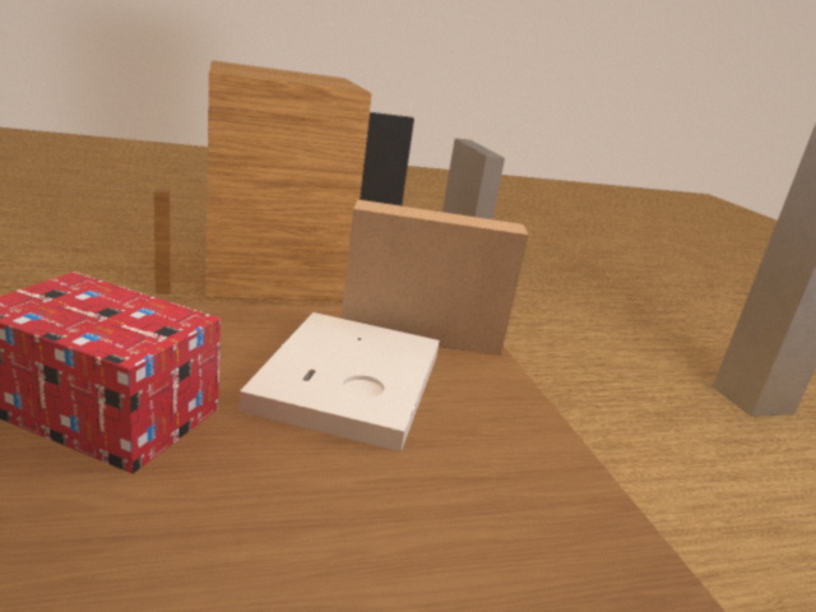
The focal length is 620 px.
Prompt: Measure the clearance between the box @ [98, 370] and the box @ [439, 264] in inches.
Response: 8.2in

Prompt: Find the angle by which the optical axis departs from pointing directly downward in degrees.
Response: 67 degrees

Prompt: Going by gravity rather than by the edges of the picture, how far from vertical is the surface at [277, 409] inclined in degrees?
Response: 0 degrees

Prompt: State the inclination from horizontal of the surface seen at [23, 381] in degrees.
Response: 90 degrees

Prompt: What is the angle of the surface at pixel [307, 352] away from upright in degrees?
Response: 90 degrees

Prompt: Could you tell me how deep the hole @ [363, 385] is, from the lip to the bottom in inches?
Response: 0.2in

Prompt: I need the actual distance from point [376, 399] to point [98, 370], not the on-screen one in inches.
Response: 9.4in

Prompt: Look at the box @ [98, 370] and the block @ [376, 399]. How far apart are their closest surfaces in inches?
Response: 0.7in

